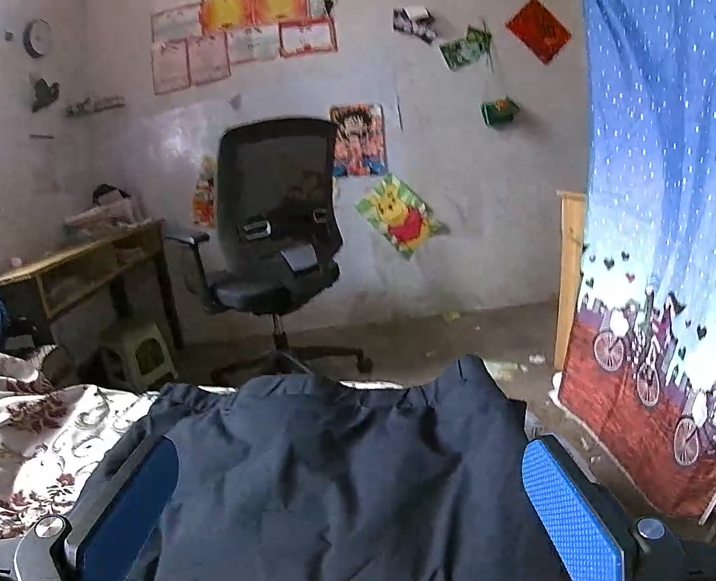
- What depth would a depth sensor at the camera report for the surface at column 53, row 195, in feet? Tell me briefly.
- Approximately 4.9 ft.
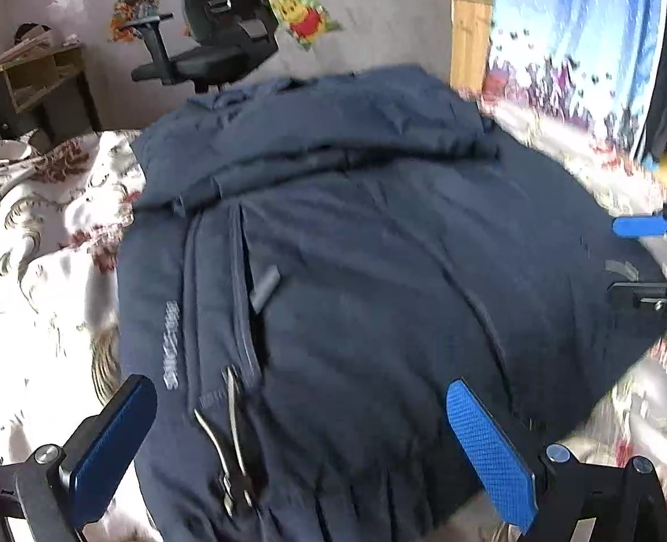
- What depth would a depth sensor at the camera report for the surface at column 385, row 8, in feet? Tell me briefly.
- Approximately 6.0 ft.
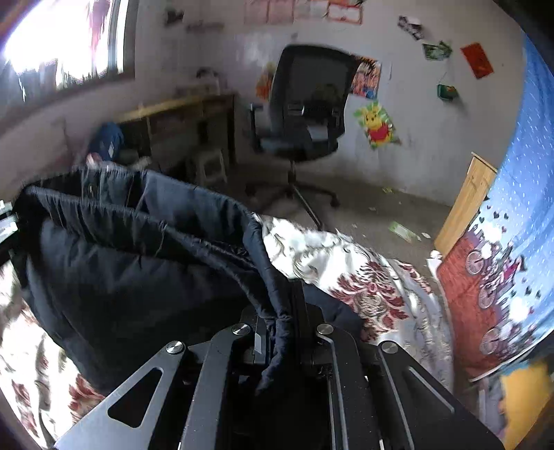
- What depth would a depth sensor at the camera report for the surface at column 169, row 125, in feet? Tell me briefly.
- Approximately 3.1 ft.
